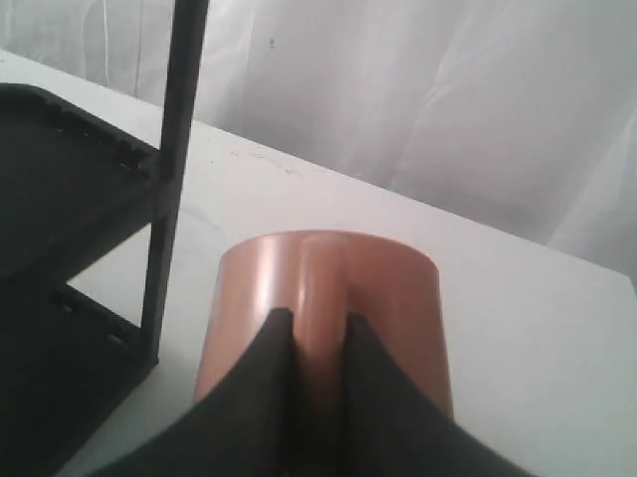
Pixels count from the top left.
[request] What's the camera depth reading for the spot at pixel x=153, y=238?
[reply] 27.5 centimetres
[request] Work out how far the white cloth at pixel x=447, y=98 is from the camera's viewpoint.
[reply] 62.1 centimetres
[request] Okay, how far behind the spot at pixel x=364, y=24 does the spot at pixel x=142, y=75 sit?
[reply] 10.8 centimetres
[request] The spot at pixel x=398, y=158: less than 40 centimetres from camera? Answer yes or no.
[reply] no
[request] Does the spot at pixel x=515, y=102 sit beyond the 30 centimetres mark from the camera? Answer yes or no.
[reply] yes
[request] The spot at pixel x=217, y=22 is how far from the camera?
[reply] 62.8 centimetres
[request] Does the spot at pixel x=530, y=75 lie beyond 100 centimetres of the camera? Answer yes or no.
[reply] no
